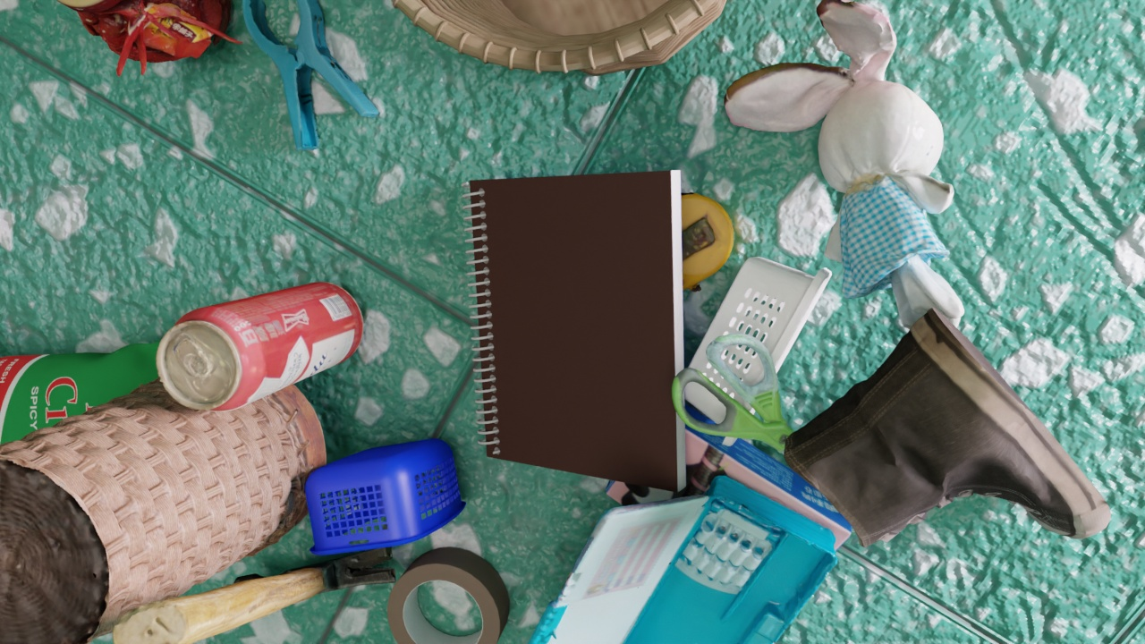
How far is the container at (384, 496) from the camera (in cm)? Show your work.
Edges: (307, 510), (458, 484)
Real span ≈ 11.3 cm
Apparent span = √((458 − 307)² + (510 − 484)²) = 153 px
Focal length ≈ 820 px
Depth = focal length × real span ÷ apparent span = 820 × 11.3 ÷ 153 = 60.6 cm
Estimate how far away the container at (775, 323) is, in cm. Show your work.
Edges: (791, 267), (708, 417)
Real span ≈ 11.7 cm
Apparent span = √((791 − 708)² + (417 − 267)²) = 171 px
Depth = focal length × real span ÷ apparent span = 820 × 11.7 ÷ 171 = 56.1 cm
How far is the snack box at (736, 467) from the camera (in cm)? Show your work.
Edges: (607, 483), (851, 535)
Real span ≈ 17.9 cm
Apparent span = √((851 − 607)² + (535 − 483)²) = 249 px
Depth = focal length × real span ÷ apparent span = 820 × 17.9 ÷ 249 = 58.9 cm
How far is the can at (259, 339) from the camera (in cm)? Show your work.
Edges: (157, 371), (362, 326)
Real span ≈ 14.6 cm
Apparent span = √((362 − 157)² + (371 − 326)²) = 210 px
Depth = focal length × real span ÷ apparent span = 820 × 14.6 ÷ 210 = 57.0 cm
